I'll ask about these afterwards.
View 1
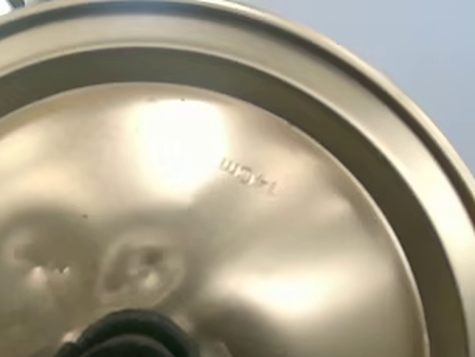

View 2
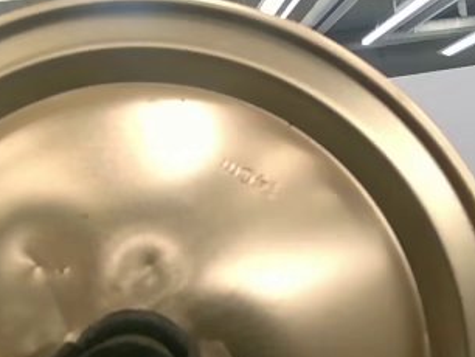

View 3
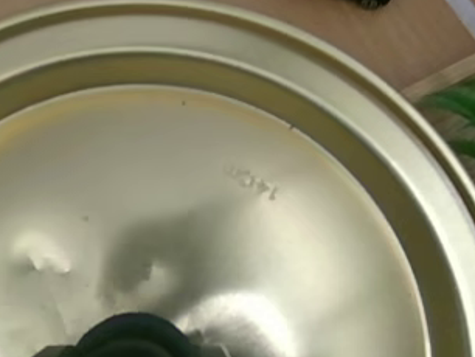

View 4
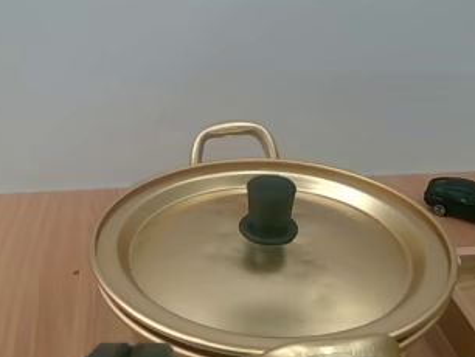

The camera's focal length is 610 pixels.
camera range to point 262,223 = 28.1 cm
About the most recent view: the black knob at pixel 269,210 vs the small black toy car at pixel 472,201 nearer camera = The black knob
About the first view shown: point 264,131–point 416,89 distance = 32.1 cm
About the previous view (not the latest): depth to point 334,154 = 16.3 cm
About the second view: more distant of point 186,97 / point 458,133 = Point 458,133
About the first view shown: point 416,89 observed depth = 45.2 cm
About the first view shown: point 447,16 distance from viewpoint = 45.5 cm
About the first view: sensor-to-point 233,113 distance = 16.0 cm
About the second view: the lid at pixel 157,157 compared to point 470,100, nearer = The lid at pixel 157,157
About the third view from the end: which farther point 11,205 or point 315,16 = Point 315,16
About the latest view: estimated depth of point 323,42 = 46.4 cm
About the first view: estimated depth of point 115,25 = 15.4 cm
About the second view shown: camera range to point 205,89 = 16.1 cm
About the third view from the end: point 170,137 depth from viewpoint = 15.6 cm
